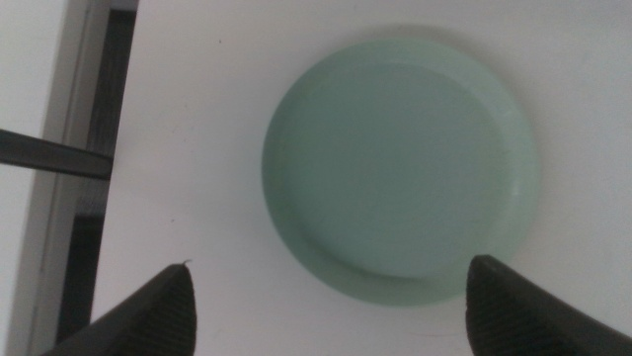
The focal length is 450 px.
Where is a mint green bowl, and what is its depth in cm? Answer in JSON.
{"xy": [401, 162], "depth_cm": 31.6}
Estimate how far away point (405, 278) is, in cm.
30.5
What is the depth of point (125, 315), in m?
0.087
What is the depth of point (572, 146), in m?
0.312
